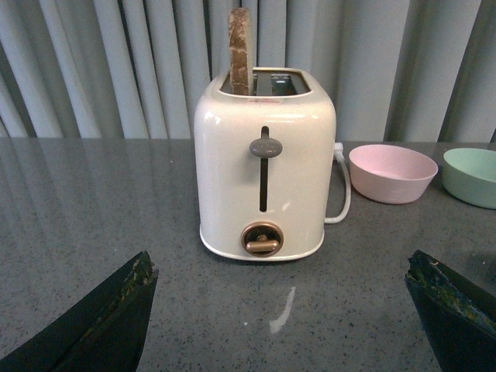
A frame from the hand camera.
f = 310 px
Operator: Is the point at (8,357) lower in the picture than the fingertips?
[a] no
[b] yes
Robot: b
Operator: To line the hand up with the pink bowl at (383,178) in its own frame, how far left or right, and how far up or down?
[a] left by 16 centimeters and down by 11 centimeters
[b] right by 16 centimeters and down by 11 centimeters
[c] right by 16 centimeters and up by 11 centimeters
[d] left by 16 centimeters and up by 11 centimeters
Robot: b
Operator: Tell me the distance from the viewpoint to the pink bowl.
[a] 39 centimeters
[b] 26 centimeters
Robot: a
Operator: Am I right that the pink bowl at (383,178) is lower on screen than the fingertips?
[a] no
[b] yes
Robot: a
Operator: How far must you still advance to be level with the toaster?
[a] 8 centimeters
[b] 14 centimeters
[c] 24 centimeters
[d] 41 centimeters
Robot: b
